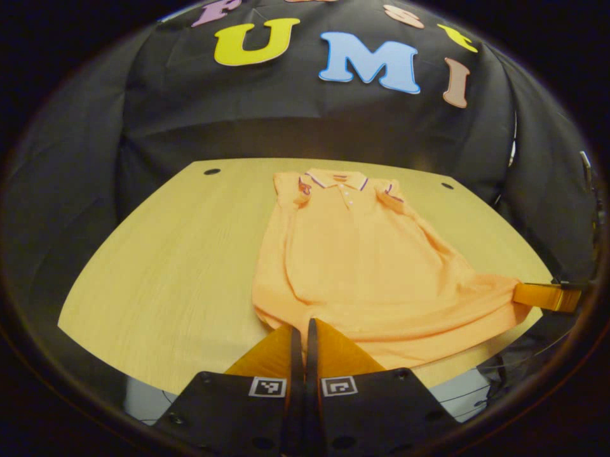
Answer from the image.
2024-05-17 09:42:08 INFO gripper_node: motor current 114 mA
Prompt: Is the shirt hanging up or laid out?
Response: It is laid out flat on the table, with some creases near the bottom.

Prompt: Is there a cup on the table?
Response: No, there isn't.

Prompt: Tell me: point (316, 102) or point (253, 204), which is nearer the camera?
Response: Point (253, 204).

Prompt: What is the distance between the camera and the orange short-sleeved polo shirt @ (360, 254)?
Response: 31.8 cm.

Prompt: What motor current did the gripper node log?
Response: The gripper node logged a motor current of 114 mA.

Prompt: At what distance from the camera does the pale wooden table @ (163, 279) appear?
Response: 24.2 cm.

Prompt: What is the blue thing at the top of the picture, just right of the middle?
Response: A letter M.

Prompt: Checking: how far is point (376, 140) from the orange short-sleeved polo shirt @ (360, 254)?
Response: 59.1 cm.

